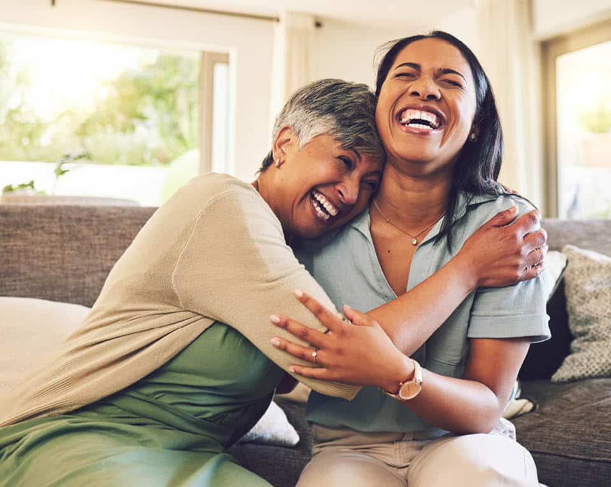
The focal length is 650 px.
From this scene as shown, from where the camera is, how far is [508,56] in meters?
5.73

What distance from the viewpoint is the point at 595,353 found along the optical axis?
79.0 inches

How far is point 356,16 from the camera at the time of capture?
680cm

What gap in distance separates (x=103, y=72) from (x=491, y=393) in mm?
8374

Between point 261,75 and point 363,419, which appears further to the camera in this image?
point 261,75

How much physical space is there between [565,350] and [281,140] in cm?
133

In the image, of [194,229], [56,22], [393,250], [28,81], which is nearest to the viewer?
[194,229]

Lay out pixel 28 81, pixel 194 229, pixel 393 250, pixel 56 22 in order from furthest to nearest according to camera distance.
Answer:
pixel 28 81, pixel 56 22, pixel 393 250, pixel 194 229

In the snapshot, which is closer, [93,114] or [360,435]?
[360,435]

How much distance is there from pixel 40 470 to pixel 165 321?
11.5 inches

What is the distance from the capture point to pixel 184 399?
1.12 metres

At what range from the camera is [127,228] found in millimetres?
1931

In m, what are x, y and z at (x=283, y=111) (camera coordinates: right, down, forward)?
(-0.05, -0.28, 1.36)

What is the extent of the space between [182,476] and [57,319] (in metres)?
0.80

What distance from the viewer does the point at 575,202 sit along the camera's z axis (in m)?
5.68

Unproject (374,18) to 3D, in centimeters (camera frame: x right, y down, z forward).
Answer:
(73, -239, 686)

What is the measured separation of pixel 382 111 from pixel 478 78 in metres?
0.22

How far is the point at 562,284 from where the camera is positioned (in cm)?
218

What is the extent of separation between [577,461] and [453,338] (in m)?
0.62

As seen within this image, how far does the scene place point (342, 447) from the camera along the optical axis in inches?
48.7

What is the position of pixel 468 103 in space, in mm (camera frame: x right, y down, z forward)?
(326, -280, 1288)

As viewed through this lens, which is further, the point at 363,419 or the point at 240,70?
the point at 240,70

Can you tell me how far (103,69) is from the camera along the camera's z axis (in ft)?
27.9
